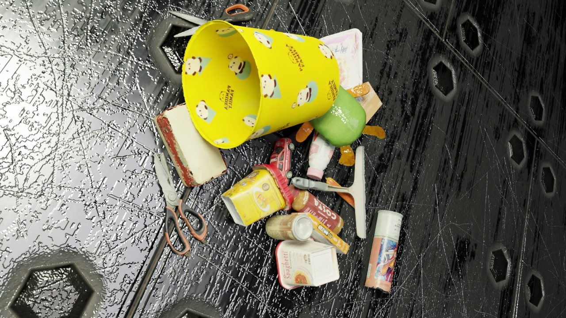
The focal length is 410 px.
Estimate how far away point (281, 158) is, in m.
0.957
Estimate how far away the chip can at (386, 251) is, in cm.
112.5
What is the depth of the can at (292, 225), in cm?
93.0
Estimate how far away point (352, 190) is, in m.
0.993
